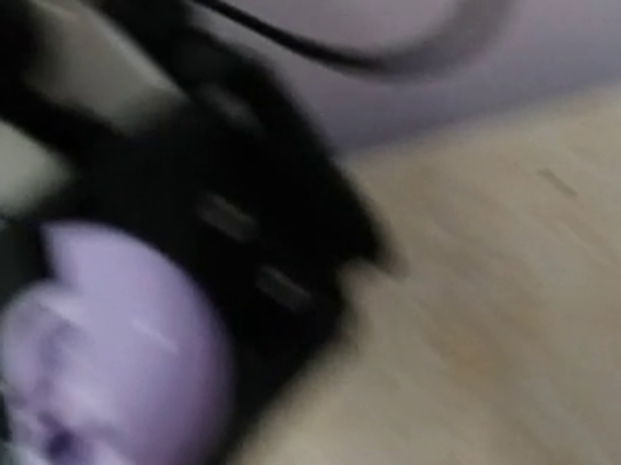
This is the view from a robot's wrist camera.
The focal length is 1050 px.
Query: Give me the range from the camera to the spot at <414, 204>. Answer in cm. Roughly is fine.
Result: 69 centimetres
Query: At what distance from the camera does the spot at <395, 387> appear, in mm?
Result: 563 millimetres
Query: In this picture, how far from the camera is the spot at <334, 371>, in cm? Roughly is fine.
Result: 59 centimetres
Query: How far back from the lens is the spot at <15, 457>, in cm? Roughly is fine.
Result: 60 centimetres
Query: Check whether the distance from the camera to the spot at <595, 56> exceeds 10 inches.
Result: yes
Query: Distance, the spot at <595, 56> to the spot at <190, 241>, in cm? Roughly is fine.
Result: 64 centimetres
